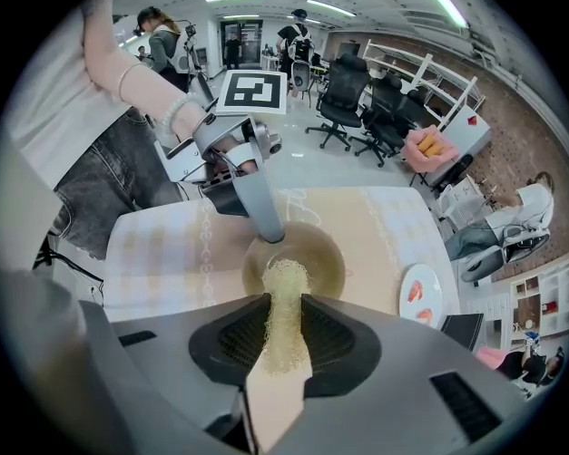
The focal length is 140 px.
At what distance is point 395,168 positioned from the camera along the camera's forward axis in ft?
5.750

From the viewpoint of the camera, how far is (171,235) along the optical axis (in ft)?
0.639

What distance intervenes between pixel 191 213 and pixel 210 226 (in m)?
0.048

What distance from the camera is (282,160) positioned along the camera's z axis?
1.487 m

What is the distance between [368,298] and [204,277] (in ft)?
0.852

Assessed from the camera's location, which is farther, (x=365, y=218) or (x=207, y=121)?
(x=365, y=218)

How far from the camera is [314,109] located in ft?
7.255

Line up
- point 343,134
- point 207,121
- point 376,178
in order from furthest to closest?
point 343,134 > point 376,178 > point 207,121

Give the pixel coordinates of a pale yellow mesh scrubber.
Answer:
(285, 306)

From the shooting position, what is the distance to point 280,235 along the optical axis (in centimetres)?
15.2

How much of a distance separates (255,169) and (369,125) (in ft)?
6.818

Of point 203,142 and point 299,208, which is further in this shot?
point 299,208

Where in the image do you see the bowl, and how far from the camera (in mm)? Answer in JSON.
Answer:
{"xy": [314, 258], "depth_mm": 183}

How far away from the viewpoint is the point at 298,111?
208.3 centimetres

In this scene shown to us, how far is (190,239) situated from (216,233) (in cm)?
4.6

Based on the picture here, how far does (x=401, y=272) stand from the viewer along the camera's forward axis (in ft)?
0.695

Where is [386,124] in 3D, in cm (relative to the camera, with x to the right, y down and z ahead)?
(137.4, -141.0, 133.7)

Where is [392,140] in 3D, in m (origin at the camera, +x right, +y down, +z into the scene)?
(1.344, -1.102, 1.267)

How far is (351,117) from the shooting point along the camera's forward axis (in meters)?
1.330
